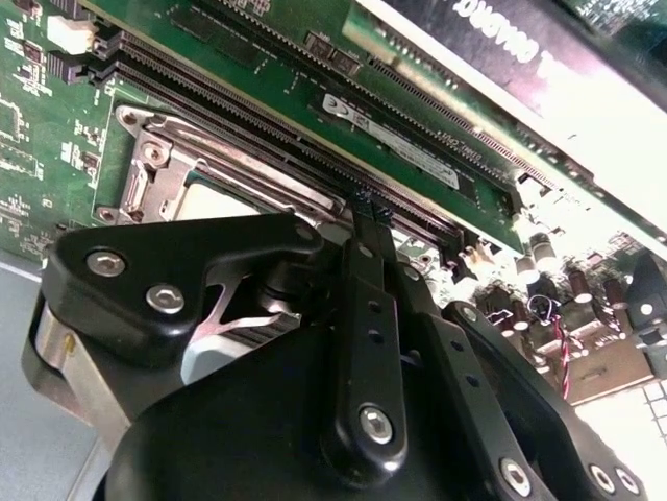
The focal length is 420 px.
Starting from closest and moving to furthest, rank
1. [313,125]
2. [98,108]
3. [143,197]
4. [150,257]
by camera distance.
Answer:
1. [150,257]
2. [313,125]
3. [98,108]
4. [143,197]

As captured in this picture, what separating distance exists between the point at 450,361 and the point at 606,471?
3.4 cm

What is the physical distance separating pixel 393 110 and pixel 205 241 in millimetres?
74

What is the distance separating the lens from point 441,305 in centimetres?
19.4

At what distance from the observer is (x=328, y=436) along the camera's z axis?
0.061 m

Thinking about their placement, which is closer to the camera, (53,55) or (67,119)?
(53,55)

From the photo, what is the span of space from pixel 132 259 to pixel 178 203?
0.090m

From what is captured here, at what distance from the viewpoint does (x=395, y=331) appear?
0.283ft

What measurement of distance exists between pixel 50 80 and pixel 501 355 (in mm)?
164

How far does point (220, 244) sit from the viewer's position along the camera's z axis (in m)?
0.093

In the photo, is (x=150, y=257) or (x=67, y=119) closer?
(x=150, y=257)

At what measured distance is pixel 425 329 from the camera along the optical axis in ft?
0.308

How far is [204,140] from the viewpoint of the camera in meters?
0.145

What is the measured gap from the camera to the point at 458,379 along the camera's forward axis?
7.9 cm

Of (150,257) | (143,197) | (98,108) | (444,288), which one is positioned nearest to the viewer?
(150,257)

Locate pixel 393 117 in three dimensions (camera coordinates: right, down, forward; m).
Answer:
(0.020, -0.042, 0.131)

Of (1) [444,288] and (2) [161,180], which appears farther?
(1) [444,288]

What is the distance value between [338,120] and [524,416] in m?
0.086

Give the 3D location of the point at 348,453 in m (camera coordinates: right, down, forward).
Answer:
(0.002, 0.029, 0.058)

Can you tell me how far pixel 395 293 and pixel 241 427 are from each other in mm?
64

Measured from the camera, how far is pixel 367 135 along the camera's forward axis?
11.6 centimetres

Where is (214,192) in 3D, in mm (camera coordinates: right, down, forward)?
(-44, -21, 153)

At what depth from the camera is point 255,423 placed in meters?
0.062
